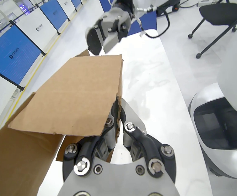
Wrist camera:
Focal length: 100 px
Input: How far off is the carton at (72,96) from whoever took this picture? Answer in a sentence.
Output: The depth is 7.8 cm.
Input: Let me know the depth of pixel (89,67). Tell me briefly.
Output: Maybe 11.2 cm.
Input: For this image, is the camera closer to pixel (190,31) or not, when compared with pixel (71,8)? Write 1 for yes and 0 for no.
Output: 1
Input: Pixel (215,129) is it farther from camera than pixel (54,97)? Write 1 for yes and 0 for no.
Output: 1
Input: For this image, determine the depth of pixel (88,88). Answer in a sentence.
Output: The depth is 8.6 cm.
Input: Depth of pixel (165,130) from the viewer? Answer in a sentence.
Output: Pixel (165,130) sits about 29.3 cm away.
